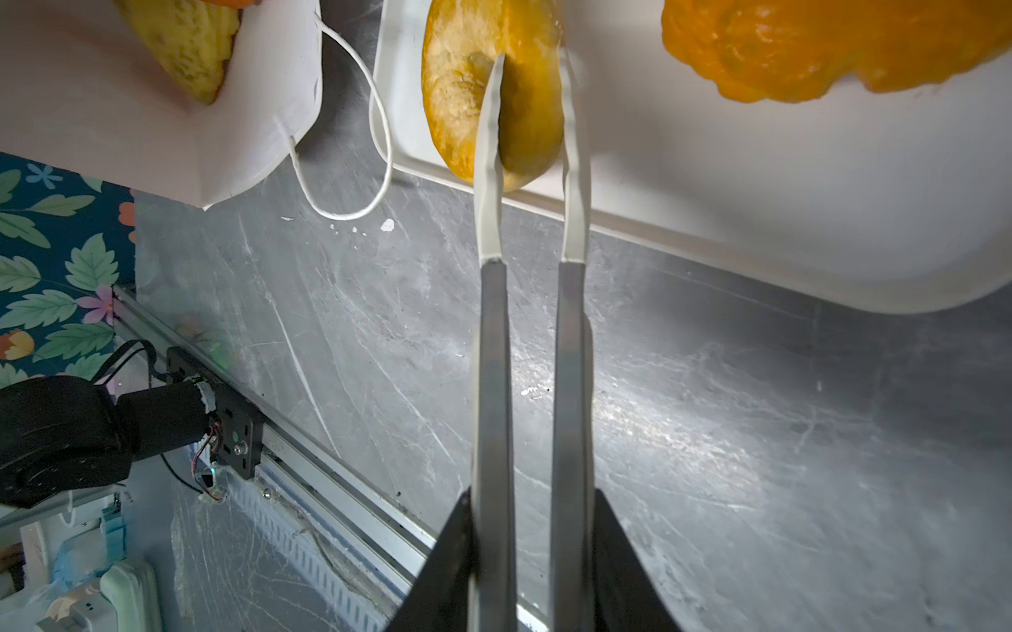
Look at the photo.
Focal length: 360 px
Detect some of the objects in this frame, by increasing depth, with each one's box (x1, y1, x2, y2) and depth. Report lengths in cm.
1. bumpy orange gourd: [661, 0, 1012, 102], 11.4 cm
2. white plastic tray: [374, 0, 1012, 313], 13.3 cm
3. bumpy orange gourd: [421, 0, 563, 191], 14.0 cm

